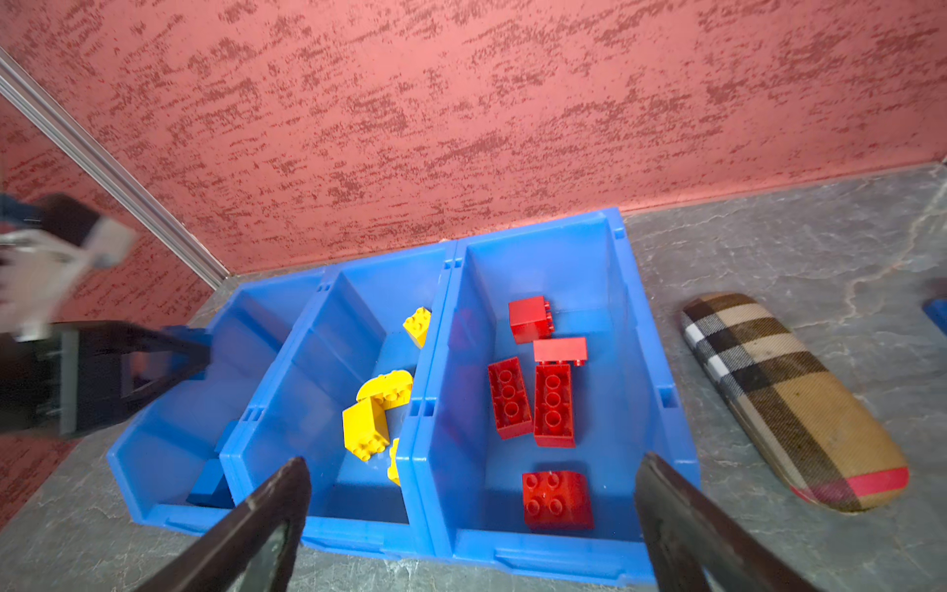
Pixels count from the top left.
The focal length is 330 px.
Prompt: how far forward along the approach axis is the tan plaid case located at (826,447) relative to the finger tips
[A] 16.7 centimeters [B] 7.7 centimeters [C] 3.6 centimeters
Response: [B] 7.7 centimeters

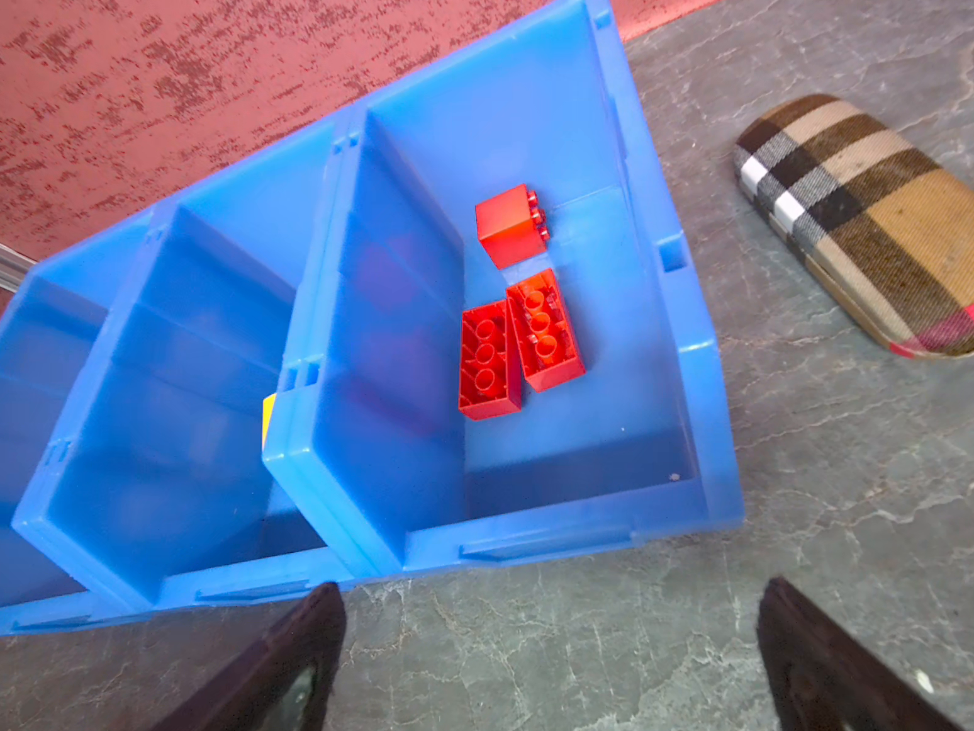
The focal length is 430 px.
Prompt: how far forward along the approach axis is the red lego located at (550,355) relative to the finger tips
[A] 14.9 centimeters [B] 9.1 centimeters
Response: [A] 14.9 centimeters

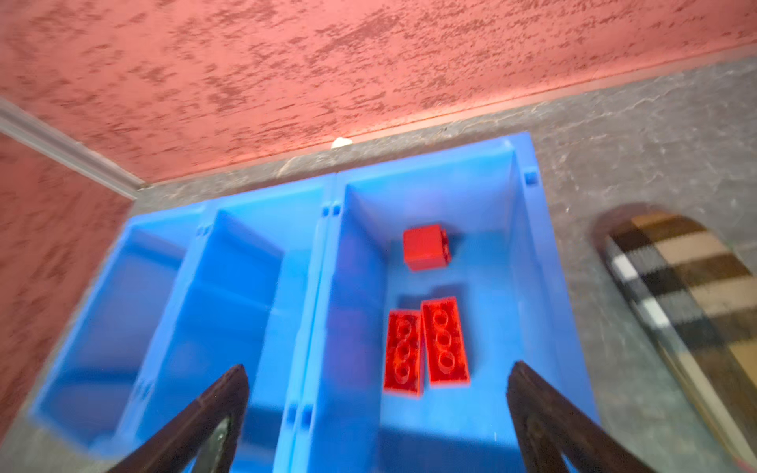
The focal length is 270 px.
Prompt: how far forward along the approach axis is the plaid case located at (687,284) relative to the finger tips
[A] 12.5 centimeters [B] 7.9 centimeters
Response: [B] 7.9 centimeters

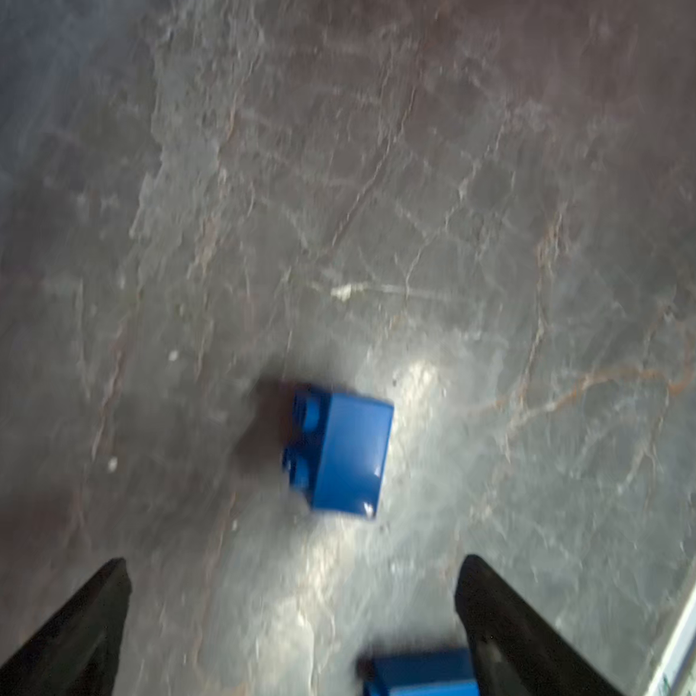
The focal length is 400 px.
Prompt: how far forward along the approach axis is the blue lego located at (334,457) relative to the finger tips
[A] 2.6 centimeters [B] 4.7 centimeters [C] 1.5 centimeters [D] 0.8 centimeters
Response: [A] 2.6 centimeters

